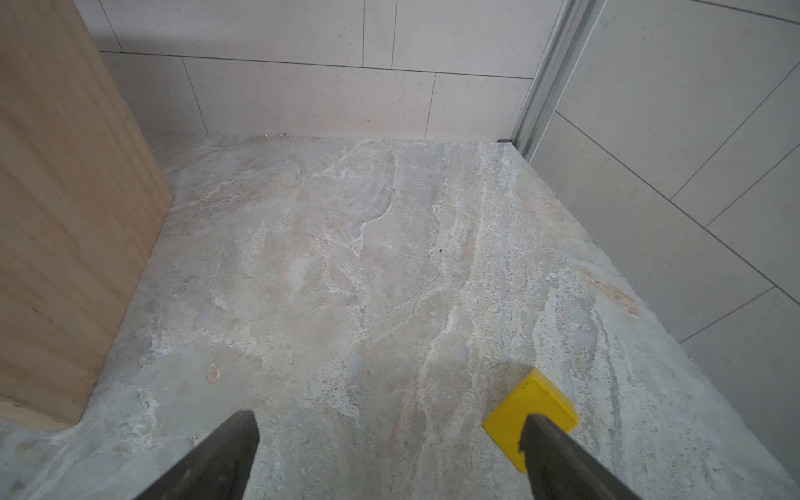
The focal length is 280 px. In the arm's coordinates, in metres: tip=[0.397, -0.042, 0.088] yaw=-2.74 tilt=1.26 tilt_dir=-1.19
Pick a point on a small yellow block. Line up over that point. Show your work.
Small yellow block: at (537, 396)
Where the gripper would land: (379, 477)
Error right in the picture: about 0.087 m
Error up in the picture: about 0.033 m
Picture right, in the arm's axes = (cos(yaw), sin(yaw)) = (cos(-2.74), sin(-2.74)) = (-0.920, -0.391)
Picture up, in the arm's axes = (-sin(yaw), cos(yaw)) = (0.391, -0.920)
Move = error right * picture right + error up * picture up = 0.087 * (-0.920, -0.391) + 0.033 * (0.391, -0.920) = (-0.067, -0.064) m
New position = tip + move = (0.397, -0.042) + (-0.067, -0.064) = (0.330, -0.106) m
Length of the move = sqrt((-0.067)^2 + (-0.064)^2) = 0.093 m
Lined up before the move (within 0.02 m)? 0.093 >= 0.02, so no
